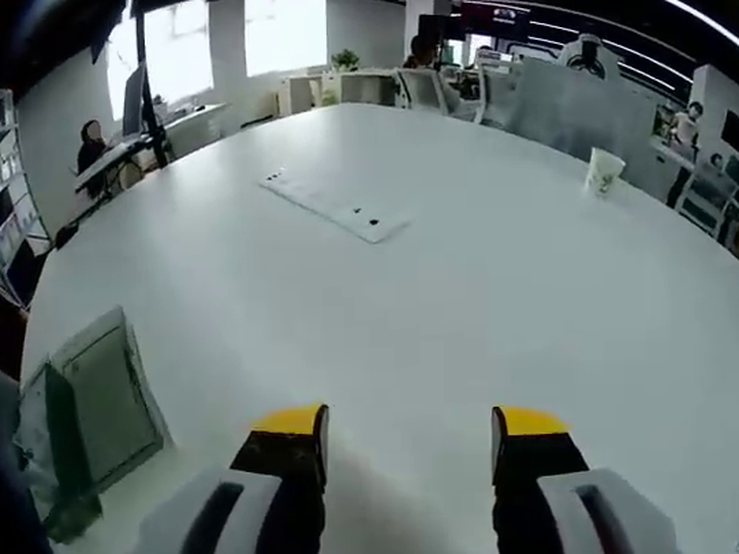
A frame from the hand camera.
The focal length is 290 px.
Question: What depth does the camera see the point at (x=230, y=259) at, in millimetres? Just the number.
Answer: 293

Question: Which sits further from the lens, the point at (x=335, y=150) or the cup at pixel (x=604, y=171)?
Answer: point at (x=335, y=150)

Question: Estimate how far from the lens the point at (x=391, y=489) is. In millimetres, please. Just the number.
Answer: 133

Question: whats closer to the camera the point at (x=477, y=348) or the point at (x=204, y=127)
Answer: point at (x=477, y=348)

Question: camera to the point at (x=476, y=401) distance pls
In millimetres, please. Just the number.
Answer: 169

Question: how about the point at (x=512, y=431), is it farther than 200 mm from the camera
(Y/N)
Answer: N.

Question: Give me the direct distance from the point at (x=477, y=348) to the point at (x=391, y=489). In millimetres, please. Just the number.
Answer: 118

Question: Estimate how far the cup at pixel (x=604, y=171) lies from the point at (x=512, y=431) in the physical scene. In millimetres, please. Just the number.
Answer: 512

